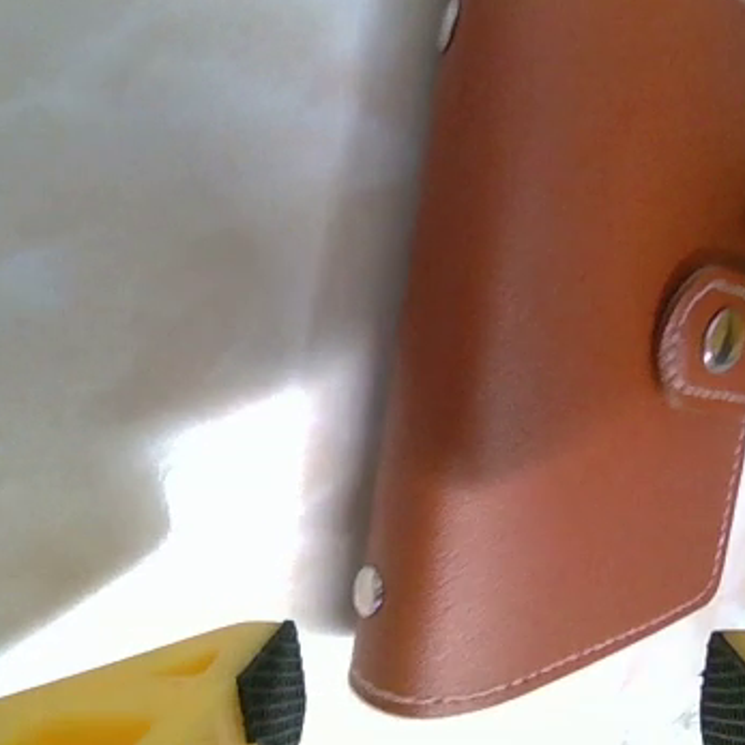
Find: distance between gripper tips and the card holder at x=597, y=267. I need it in cm.
Answer:
5.1cm
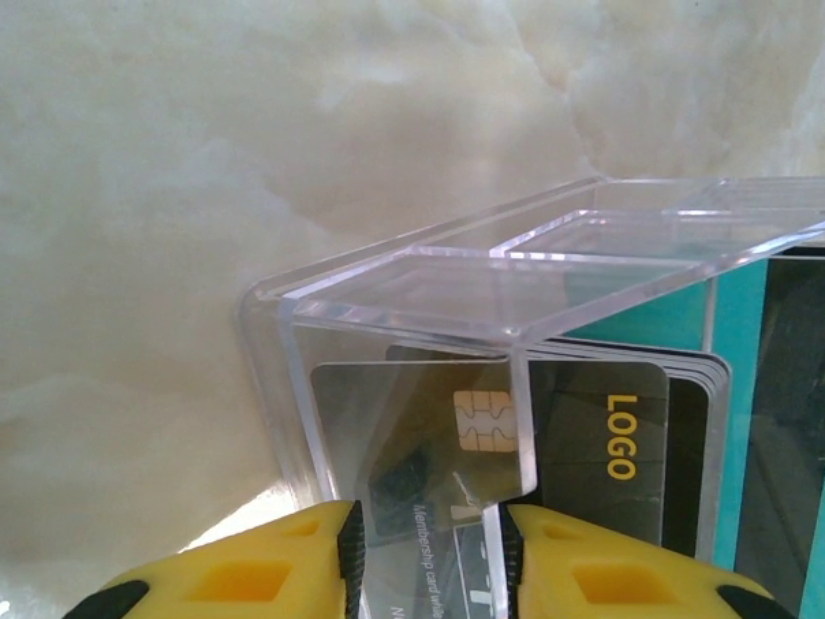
Find: distance between gripper tips and the grey card. I need it in cm.
Answer:
3.4cm
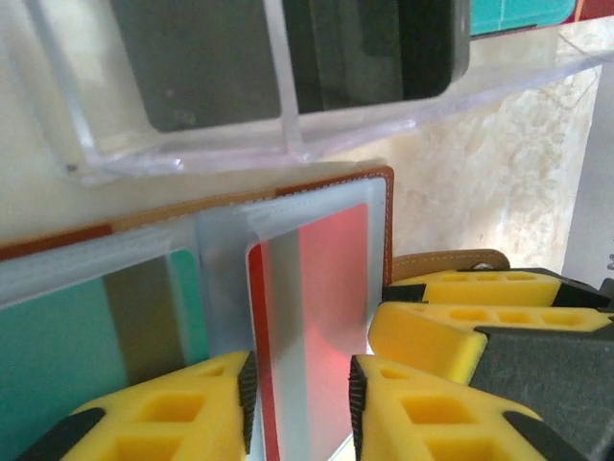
Find: distance between gripper tips and the teal card at x=58, y=365. I need it in cm.
Answer:
5.3cm
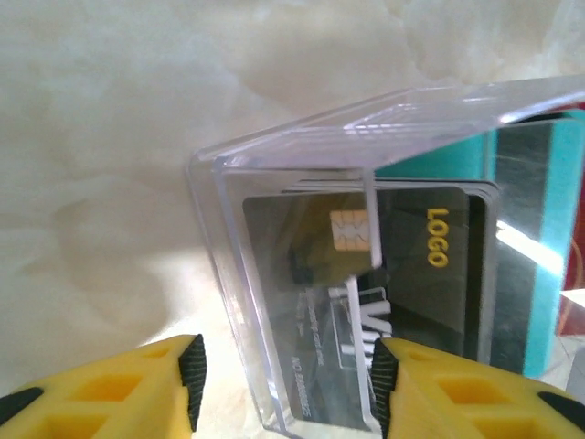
Find: distance between gripper tips and the dark grey credit card at x=420, y=311. I need it in cm.
Answer:
3.6cm
